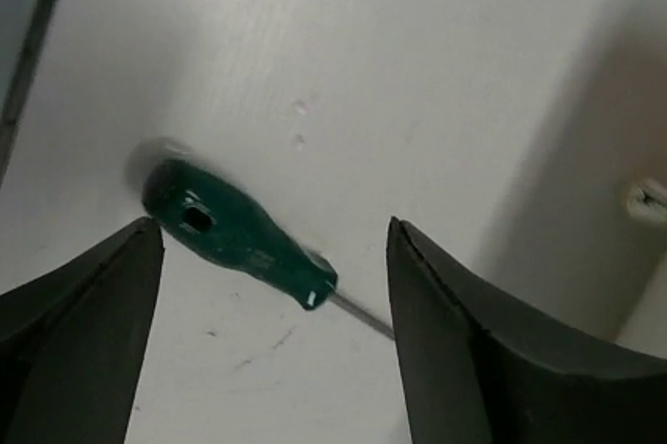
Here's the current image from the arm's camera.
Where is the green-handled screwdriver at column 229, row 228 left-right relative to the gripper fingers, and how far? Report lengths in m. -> 0.021 m to the left
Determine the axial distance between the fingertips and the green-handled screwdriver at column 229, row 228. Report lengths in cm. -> around 4.9 cm
